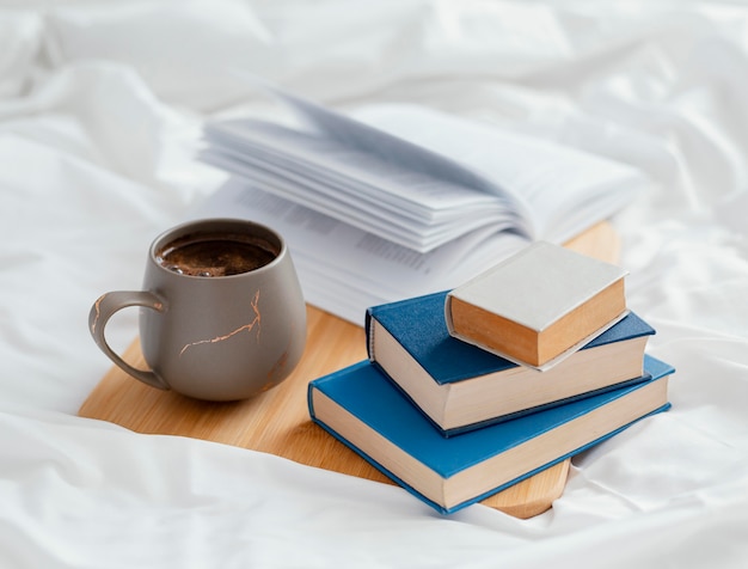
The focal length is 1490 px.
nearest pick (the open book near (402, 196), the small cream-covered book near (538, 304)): The small cream-covered book.
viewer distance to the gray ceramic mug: 835 mm.
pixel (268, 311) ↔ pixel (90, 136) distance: 487 mm.
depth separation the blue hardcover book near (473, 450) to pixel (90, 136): 484 mm.
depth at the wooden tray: 888 mm.
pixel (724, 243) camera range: 1094 mm.
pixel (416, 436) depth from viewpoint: 805 mm.
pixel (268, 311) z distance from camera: 849 mm.
